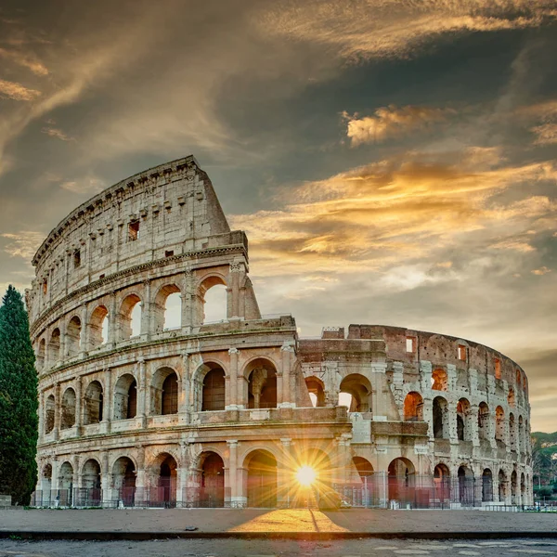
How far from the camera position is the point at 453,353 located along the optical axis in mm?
43688

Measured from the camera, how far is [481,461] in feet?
143

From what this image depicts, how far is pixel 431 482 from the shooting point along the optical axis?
116 ft

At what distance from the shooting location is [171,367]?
108 ft

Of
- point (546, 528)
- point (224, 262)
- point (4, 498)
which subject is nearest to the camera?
point (546, 528)

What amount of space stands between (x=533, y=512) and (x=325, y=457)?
824cm

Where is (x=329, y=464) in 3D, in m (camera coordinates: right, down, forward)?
(2.08, 7.63, 29.44)

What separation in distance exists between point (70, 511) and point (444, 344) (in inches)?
1008

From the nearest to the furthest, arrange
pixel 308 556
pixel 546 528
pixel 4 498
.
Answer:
1. pixel 308 556
2. pixel 546 528
3. pixel 4 498

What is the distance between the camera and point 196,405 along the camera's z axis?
3216cm

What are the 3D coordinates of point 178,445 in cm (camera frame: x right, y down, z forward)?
(-440, 735, 3166)

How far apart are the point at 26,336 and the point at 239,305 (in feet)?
32.3

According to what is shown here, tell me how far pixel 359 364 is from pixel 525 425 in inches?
930

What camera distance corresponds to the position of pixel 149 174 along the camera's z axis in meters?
36.4

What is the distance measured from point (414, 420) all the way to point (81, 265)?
20294 millimetres

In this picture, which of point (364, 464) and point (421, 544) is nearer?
point (421, 544)

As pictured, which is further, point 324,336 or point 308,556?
point 324,336

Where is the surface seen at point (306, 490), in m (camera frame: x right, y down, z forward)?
(1.13, 8.45, 28.59)

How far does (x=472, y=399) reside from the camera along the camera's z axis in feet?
144

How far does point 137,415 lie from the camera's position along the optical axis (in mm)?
33281

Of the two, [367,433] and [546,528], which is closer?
[546,528]

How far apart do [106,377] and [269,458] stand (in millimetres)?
9223

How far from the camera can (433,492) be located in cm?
3388
